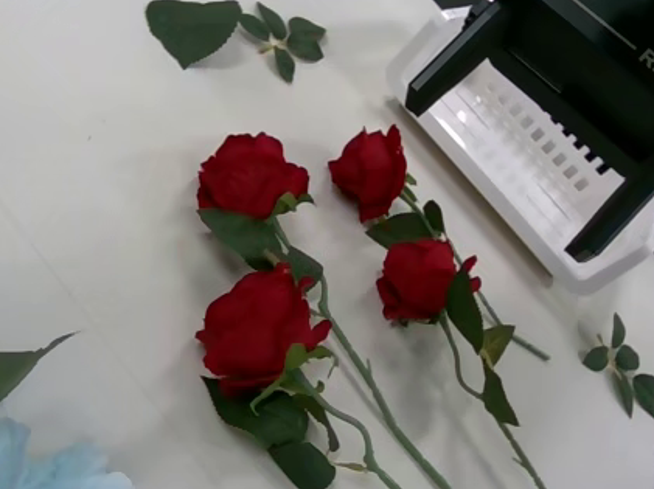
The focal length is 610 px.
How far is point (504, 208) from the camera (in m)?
0.717
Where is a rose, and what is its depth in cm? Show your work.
Pixel: (244, 173)
Opposite edges: (202, 164), (307, 185)
Apparent span = √((307 - 202)² + (185 - 164)²) = 107 px
True span ≈ 8.1 cm
Distance = focal length × true span / apparent span = 610 × 8.1 / 107 = 46.2 cm
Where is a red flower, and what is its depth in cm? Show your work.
Pixel: (252, 334)
Opposite edges: (208, 370), (302, 293)
Apparent span = √((302 - 208)² + (370 - 293)²) = 122 px
True span ≈ 7.5 cm
Distance = focal length × true span / apparent span = 610 × 7.5 / 122 = 37.5 cm
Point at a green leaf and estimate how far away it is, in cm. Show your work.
Pixel: (187, 34)
Opposite edges: (152, 32), (230, 34)
Apparent span = √((230 - 152)² + (34 - 32)²) = 78 px
True span ≈ 7.1 cm
Distance = focal length × true span / apparent span = 610 × 7.1 / 78 = 55.5 cm
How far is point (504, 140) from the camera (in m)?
0.880
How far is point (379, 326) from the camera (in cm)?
51.9
